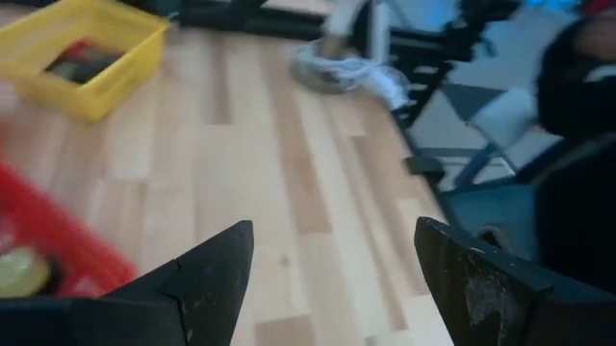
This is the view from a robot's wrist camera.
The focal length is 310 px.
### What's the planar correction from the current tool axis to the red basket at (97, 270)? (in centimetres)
It's 16.4 centimetres left and 8.5 centimetres down in the gripper's frame.

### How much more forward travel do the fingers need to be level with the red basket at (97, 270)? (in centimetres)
Roughly 8.9 centimetres ahead of the tips.

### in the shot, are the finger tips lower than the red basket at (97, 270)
No.

